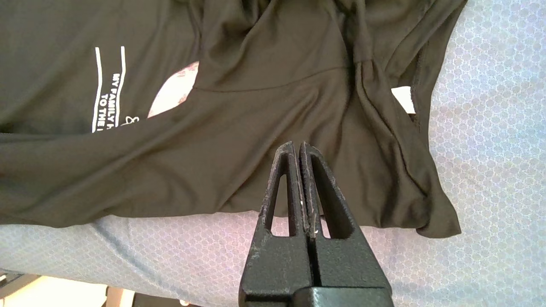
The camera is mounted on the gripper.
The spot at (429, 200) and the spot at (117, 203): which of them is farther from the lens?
the spot at (117, 203)
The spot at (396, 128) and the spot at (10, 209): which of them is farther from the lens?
the spot at (10, 209)
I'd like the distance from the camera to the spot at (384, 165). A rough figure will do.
23 centimeters
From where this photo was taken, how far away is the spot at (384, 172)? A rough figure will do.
23 centimeters
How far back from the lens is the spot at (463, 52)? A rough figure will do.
23 centimeters
